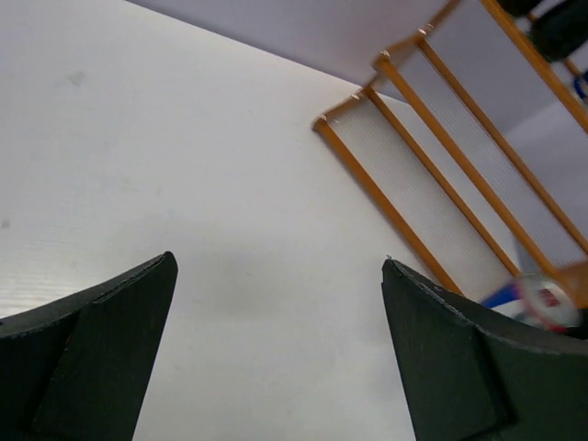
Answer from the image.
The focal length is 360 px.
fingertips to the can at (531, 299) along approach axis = 5.1 cm.
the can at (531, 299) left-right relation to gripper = Right.
